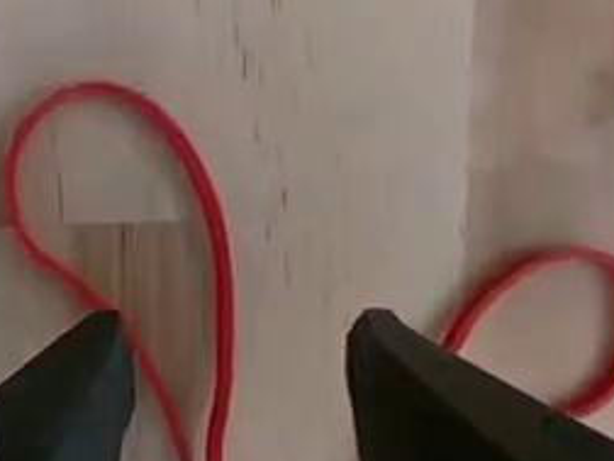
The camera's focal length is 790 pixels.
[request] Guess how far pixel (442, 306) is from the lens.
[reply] About 13.2 centimeters.
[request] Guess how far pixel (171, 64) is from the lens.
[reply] About 11.3 centimeters.
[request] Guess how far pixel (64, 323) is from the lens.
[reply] About 11.3 centimeters.
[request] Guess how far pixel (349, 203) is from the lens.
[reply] About 12.5 centimeters.
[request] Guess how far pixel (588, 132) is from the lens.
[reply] About 13.7 centimeters.
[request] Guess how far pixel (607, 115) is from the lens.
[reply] About 13.7 centimeters.
